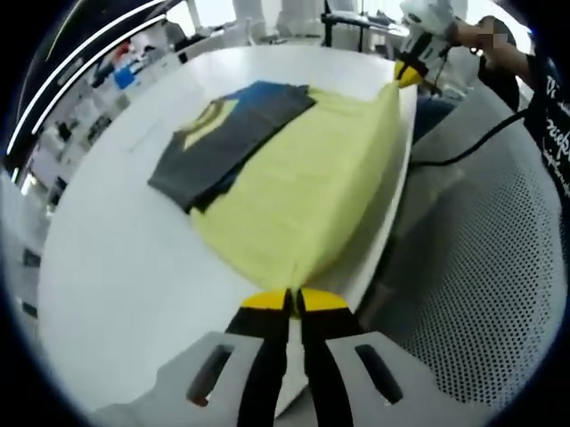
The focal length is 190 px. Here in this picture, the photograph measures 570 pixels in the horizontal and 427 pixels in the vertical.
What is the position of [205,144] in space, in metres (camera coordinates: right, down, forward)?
(-0.148, -0.115, 0.286)

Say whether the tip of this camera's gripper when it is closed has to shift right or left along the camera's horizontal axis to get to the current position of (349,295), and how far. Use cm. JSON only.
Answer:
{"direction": "right", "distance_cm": 5.9}

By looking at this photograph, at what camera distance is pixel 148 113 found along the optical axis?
0.450m

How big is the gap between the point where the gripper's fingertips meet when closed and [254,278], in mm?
76

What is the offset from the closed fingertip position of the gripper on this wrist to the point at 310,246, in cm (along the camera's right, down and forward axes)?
(1.6, -2.4, 1.5)

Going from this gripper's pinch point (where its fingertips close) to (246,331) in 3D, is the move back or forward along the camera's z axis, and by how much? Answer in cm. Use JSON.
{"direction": "back", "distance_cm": 5.6}

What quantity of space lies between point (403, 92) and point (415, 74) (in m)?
0.186

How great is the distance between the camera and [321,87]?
0.349 metres

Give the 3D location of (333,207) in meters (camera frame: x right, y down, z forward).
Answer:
(0.033, -0.003, 0.151)

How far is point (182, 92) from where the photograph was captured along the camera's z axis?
1.520 feet

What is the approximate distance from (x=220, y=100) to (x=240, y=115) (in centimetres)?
10.9

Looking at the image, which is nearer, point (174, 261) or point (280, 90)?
point (174, 261)

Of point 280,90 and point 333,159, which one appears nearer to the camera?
point 333,159

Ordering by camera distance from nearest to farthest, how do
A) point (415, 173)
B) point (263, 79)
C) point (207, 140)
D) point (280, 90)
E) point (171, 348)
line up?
point (171, 348)
point (415, 173)
point (207, 140)
point (280, 90)
point (263, 79)

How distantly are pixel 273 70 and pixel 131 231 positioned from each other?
523 mm

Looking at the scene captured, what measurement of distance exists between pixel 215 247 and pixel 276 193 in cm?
9.8

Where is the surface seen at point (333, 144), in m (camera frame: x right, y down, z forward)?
(0.060, -0.098, 0.261)

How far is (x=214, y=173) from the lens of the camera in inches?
9.72

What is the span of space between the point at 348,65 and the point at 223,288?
2.012 ft

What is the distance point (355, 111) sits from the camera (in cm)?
29.7

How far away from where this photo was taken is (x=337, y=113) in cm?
29.7

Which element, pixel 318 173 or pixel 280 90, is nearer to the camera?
pixel 318 173

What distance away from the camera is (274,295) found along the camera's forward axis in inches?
4.15

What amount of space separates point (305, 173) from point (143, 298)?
0.935 ft

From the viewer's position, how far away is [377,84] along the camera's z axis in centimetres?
35.3

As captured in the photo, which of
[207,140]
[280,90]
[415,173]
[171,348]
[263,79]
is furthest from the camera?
[263,79]

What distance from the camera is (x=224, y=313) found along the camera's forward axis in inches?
6.77
